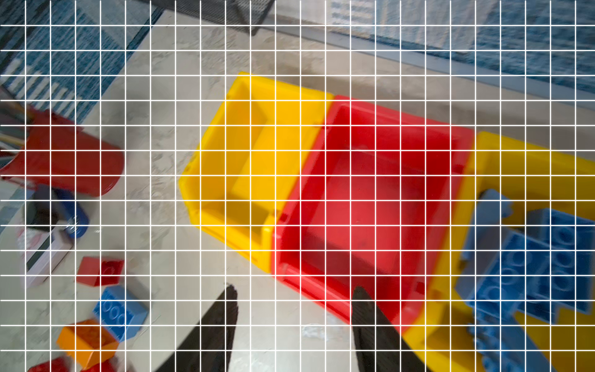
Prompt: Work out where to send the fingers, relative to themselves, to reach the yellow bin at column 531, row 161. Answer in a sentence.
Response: Getting the fingertips onto the yellow bin at column 531, row 161 requires moving 0.175 m right, 0.033 m up and 0.085 m forward.

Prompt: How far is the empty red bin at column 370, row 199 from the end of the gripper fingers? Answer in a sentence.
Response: The straight-line distance between the gripper tips and the empty red bin at column 370, row 199 is 0.179 m.

